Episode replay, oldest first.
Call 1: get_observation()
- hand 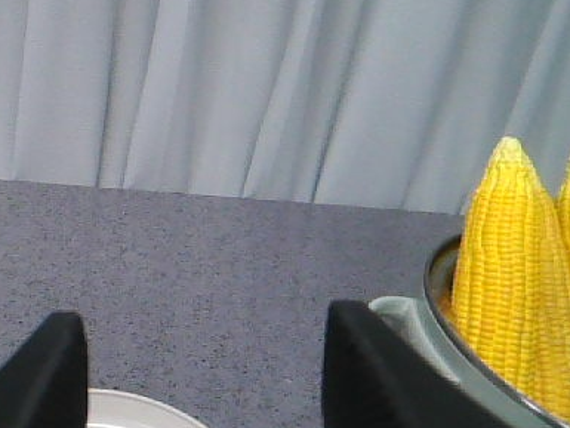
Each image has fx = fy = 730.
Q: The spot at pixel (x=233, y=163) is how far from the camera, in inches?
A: 31.3 in
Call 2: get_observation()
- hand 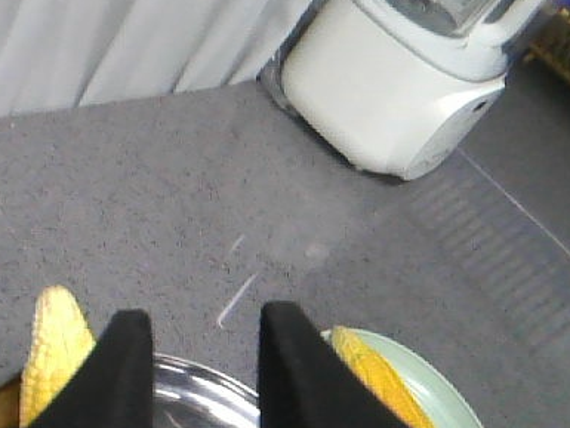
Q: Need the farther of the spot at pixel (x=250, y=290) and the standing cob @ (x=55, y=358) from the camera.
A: the spot at pixel (x=250, y=290)
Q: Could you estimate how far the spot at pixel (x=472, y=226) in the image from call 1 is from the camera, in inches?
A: 18.5 in
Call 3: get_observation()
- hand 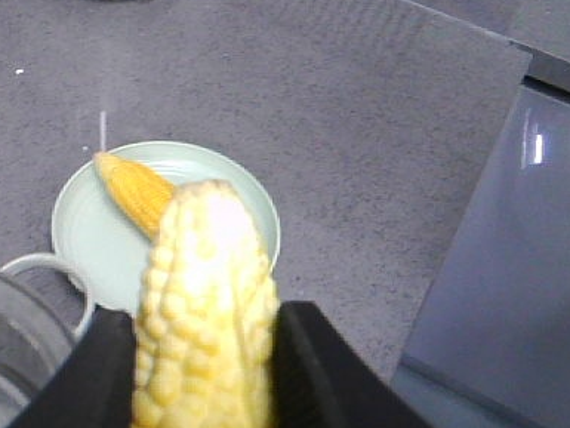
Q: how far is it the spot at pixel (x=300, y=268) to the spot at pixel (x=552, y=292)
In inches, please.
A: 25.9 in
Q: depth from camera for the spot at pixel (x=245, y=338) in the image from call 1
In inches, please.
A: 23.1 in
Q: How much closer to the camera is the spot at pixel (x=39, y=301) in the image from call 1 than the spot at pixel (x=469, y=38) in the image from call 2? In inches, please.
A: 10.2 in
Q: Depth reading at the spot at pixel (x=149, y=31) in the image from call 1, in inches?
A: 27.7 in
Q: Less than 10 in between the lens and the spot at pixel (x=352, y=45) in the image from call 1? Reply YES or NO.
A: NO
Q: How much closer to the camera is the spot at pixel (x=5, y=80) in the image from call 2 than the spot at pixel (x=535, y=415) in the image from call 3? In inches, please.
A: 31.7 in
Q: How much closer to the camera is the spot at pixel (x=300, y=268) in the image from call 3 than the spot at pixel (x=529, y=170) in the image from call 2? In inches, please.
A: 16.9 in
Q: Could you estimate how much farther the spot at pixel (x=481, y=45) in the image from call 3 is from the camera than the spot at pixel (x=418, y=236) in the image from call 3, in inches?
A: 9.1 in
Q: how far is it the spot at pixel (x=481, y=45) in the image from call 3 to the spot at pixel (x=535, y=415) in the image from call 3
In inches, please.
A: 29.6 in
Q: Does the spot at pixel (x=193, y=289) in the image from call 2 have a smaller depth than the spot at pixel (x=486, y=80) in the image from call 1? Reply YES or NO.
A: YES
